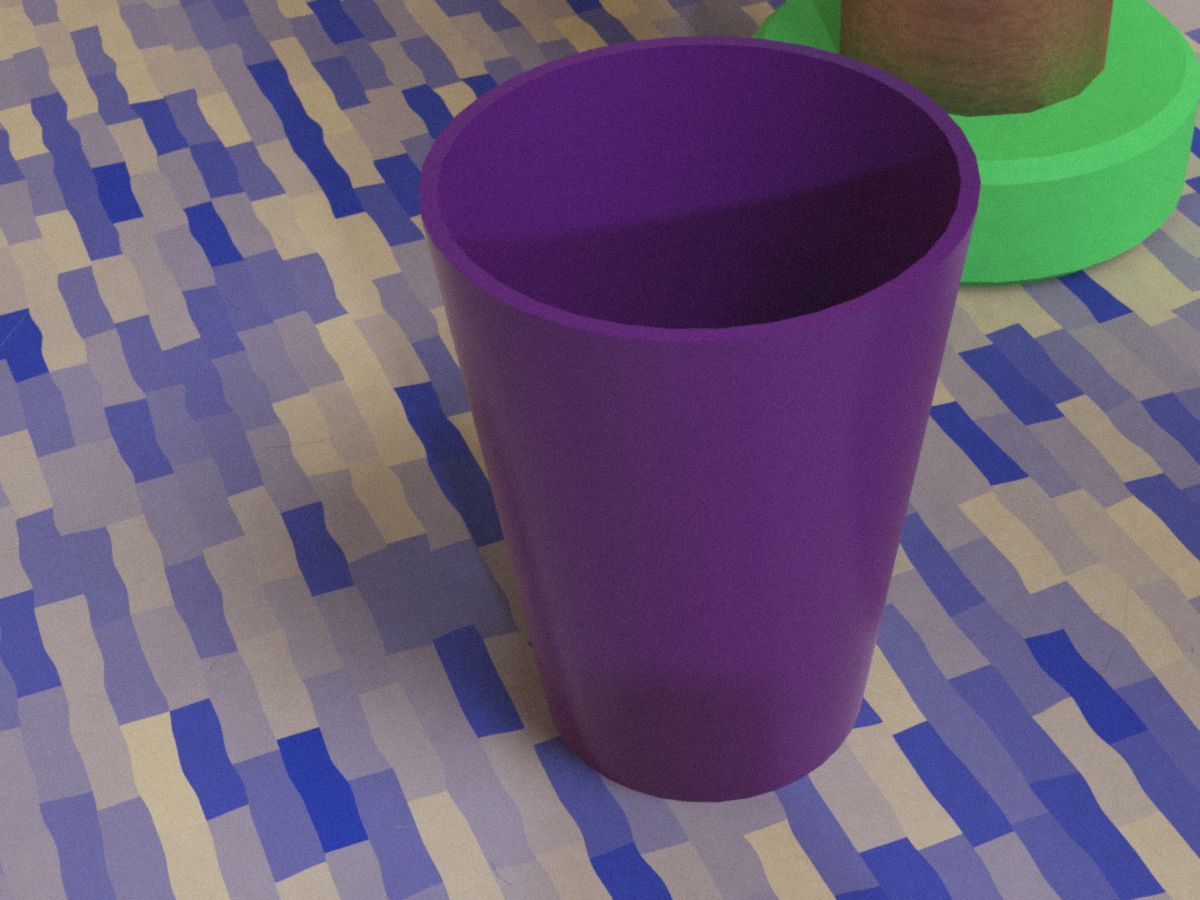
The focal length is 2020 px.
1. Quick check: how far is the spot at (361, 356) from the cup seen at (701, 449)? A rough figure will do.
188 millimetres
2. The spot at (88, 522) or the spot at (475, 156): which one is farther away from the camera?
The spot at (88, 522)
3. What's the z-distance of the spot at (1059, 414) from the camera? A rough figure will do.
443 millimetres
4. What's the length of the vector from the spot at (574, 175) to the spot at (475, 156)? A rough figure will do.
26 millimetres
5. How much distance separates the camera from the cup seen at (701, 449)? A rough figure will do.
297 millimetres
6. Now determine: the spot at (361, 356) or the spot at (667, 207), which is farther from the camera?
The spot at (361, 356)
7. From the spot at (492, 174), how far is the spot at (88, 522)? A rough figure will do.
143 millimetres
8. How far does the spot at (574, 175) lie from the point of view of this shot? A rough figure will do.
352 millimetres
